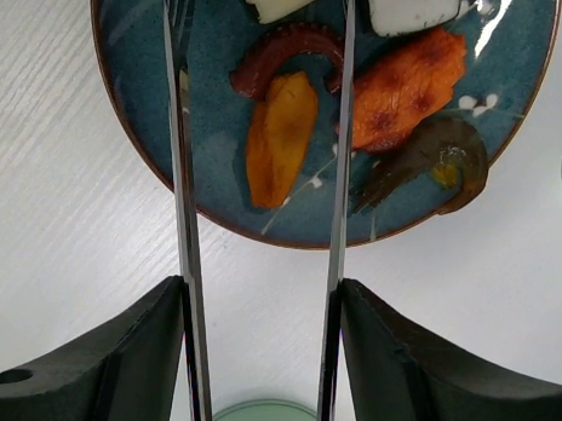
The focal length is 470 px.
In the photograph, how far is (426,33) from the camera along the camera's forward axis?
23.0cm

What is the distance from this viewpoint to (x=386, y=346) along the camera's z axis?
0.315ft

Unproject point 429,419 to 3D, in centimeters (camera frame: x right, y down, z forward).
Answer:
(2.3, 3.2, 7.1)

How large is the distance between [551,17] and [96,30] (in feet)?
0.687

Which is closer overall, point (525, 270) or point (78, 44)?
point (78, 44)

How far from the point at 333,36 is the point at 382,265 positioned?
141mm

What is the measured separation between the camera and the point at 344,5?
0.745ft

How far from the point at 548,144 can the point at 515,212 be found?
0.044 m

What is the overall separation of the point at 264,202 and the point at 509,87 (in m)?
0.137

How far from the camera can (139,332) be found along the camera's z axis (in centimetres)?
9.9

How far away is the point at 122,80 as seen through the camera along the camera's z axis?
0.686ft

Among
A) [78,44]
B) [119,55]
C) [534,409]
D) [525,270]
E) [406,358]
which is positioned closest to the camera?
[534,409]

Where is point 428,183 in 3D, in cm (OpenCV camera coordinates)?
(7.9, -1.4, 25.5)

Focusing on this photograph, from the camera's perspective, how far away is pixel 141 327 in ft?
0.331

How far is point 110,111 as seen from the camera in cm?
24.0

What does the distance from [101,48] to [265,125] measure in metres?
0.079

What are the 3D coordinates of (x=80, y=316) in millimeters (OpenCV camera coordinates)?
(-119, 63, 274)

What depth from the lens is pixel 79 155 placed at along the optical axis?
0.801 feet

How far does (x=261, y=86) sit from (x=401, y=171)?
0.084 metres

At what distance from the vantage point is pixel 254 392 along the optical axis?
313mm

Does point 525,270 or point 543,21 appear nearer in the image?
point 543,21

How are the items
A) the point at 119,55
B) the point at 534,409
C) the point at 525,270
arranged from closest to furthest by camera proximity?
the point at 534,409 → the point at 119,55 → the point at 525,270

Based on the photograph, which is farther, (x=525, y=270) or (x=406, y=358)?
(x=525, y=270)
